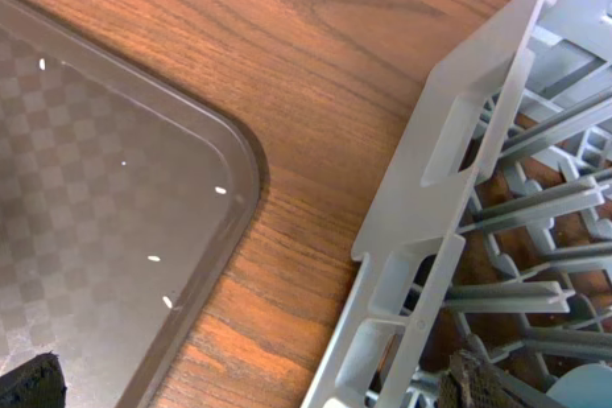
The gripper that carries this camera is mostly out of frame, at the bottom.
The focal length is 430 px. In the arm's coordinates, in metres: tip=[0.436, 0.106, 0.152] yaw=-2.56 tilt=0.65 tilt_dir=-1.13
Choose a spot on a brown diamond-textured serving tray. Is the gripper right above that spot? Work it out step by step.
Brown diamond-textured serving tray: pixel (44, 184)
Going straight down, the gripper lands at: (218, 351)
Gap right in the image ≈ -0.105 m
Gap up in the image ≈ 0.094 m
Image right, in the arm's axes = (cos(yaw), sin(yaw)) = (cos(-2.56), sin(-2.56)) = (-0.836, -0.549)
Image up, in the arm's axes = (-sin(yaw), cos(yaw)) = (0.549, -0.836)
Move = gap right * image right + gap up * image up = -0.105 * (-0.836, -0.549) + 0.094 * (0.549, -0.836) = (0.139, -0.021) m
Target = tip + move = (0.436, 0.106) + (0.139, -0.021) = (0.575, 0.085) m
Distance to move = sqrt(0.139^2 + (-0.021)^2) = 0.141 m
Lined up (within 0.02 m)? 0.141 >= 0.02, so no
